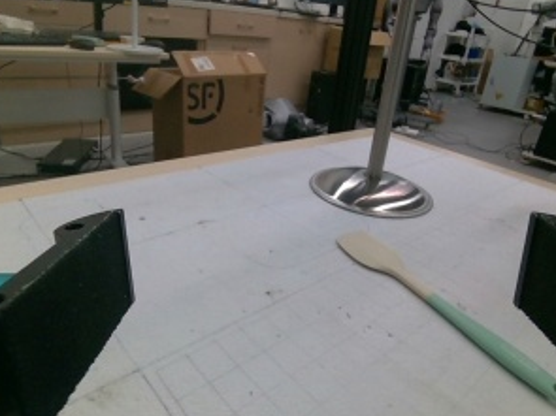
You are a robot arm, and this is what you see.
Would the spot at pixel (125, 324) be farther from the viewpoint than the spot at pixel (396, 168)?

Nope

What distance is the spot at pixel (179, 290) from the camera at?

30.1 centimeters

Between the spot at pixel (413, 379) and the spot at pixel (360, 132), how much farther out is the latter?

58.6 centimeters

